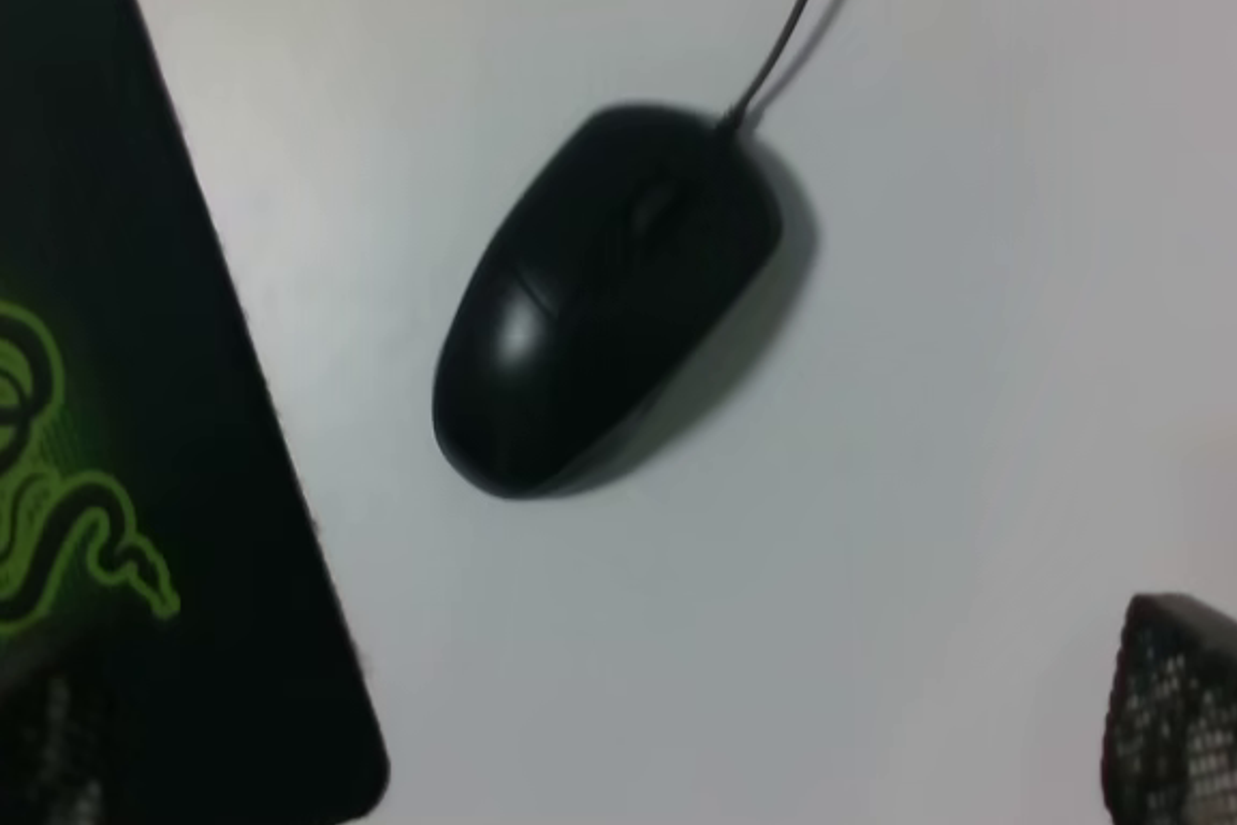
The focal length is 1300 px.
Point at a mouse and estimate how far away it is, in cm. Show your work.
Location: (602, 295)
Endpoints: (601, 112), (772, 255)
Apparent size = √((772 − 601)² + (255 − 112)²) = 223 px
True size ≈ 5.6 cm
Depth = focal length × true size / apparent size = 1300 × 5.6 / 223 = 32.6 cm
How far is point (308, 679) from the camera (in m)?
0.376
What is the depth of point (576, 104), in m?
0.352
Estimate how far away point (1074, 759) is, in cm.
32.9
